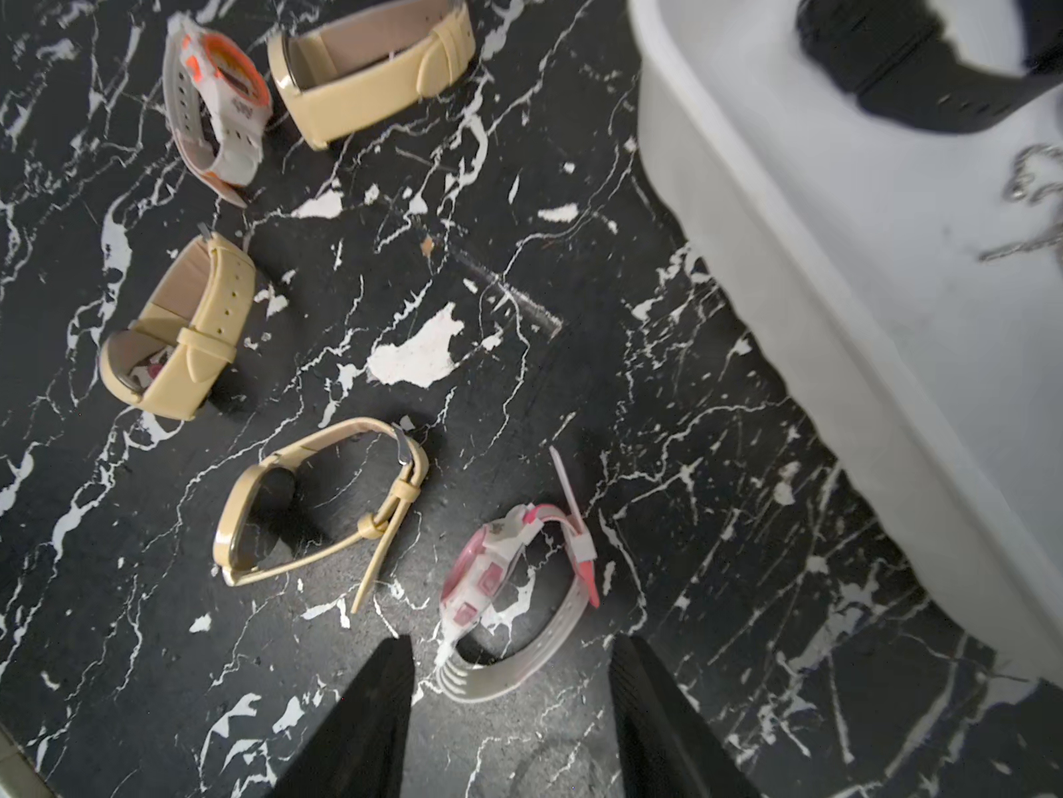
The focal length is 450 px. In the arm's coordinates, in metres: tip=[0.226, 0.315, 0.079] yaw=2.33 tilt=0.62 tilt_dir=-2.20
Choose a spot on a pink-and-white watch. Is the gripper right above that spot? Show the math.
Pink-and-white watch: pixel (501, 574)
Spot straight below the gripper: (543, 582)
Gap right in the image ≈ -0.010 m
Gap up in the image ≈ 0.008 m
Image right, in the arm's axes = (cos(yaw), sin(yaw)) = (cos(2.33), sin(2.33)) = (-0.688, 0.725)
Image up, in the arm's axes = (-sin(yaw), cos(yaw)) = (-0.725, -0.688)
Move = gap right × image right + gap up × image up = -0.010 × (-0.688, 0.725) + 0.008 × (-0.725, -0.688) = (0.001, -0.013) m
Target = tip + move = (0.226, 0.315) + (0.001, -0.013) = (0.227, 0.302) m
Length of the move = √(0.001² + (-0.013)²) = 0.013 m
Lined up (within 0.02 m)? 0.013 < 0.02, so yes
